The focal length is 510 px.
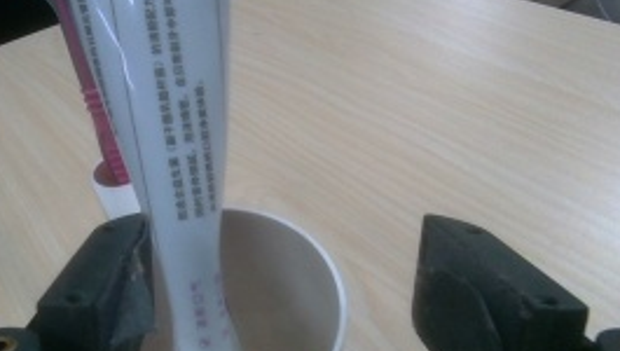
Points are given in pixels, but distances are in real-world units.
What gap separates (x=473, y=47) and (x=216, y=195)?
361 mm

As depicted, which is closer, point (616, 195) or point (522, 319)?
point (522, 319)

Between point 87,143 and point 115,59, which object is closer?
point 115,59

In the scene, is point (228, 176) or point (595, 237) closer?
point (595, 237)

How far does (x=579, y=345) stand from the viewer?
0.072 metres

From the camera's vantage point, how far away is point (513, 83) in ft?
1.297

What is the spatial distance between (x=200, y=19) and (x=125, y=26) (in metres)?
0.017

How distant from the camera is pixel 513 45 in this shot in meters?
0.437

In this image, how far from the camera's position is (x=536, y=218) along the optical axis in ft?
0.953

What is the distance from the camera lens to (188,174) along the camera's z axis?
0.395 feet

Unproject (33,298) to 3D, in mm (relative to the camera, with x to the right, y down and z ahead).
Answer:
(-145, 64, 247)

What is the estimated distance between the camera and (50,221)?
0.290m

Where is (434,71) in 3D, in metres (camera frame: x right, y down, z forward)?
(0.091, -0.078, 0.410)

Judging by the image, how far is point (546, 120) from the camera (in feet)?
1.179

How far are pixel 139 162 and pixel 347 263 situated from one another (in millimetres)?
165

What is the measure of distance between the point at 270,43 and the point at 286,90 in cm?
7.9

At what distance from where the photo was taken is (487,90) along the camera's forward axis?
0.389m

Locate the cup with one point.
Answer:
[246, 345]
